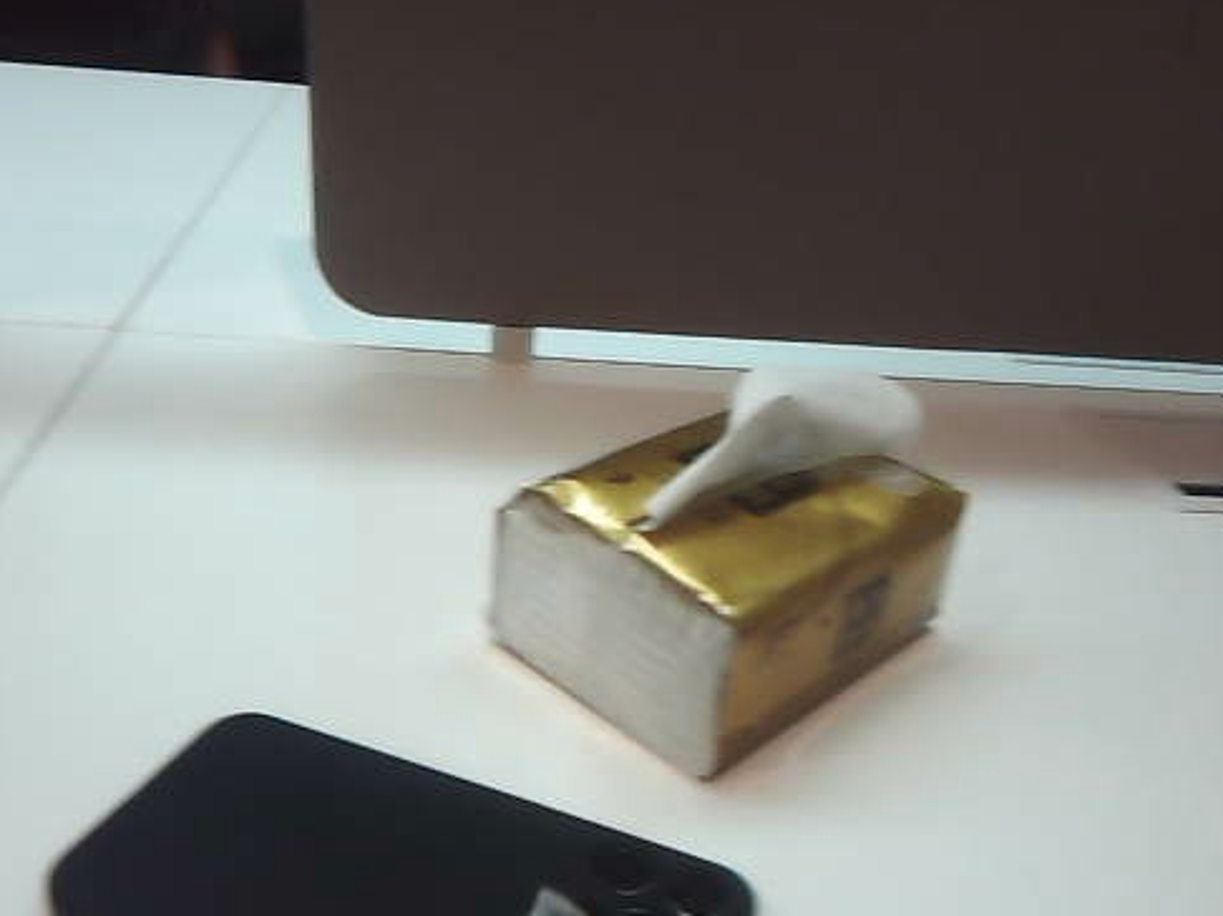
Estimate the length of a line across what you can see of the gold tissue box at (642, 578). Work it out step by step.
Real span ≈ 14.4 cm
Edge pixels: (497, 541), (899, 644)
Span in the image = √((899 − 497)² + (644 − 541)²) = 415 px
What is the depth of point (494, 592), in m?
0.378
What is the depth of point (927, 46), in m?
0.540
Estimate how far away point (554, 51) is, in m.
0.521
